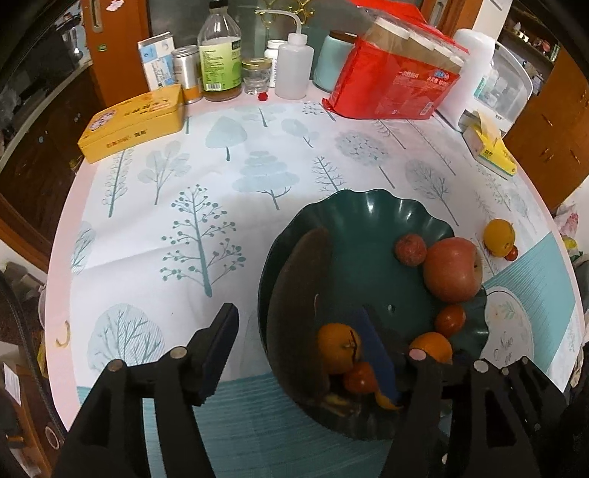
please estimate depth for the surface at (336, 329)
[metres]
The surface at (336, 329) sits about 0.155 m away.
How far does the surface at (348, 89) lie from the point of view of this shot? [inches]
Roughly 12.0 in.
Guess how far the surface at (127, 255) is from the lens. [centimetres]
Around 19.7 cm.
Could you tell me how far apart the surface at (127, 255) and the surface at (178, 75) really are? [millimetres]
Estimated: 321 mm.
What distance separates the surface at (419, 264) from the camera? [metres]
Close to 0.223 m.
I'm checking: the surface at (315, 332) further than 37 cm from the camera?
no
